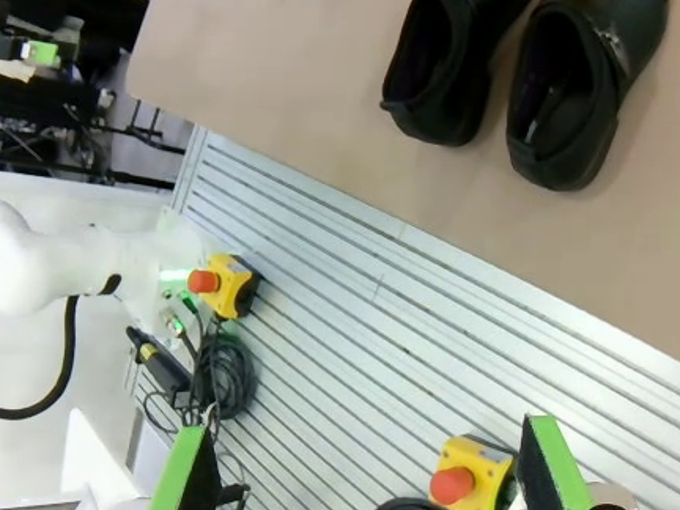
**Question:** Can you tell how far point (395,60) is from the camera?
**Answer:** About 19.1 inches.

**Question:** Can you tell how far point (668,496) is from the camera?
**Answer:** About 19.3 inches.

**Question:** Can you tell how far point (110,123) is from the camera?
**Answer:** About 114.4 inches.

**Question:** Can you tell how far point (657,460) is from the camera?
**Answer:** About 19.8 inches.

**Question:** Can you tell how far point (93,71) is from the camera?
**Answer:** About 119.9 inches.

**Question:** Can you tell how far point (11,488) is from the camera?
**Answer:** About 75.3 inches.

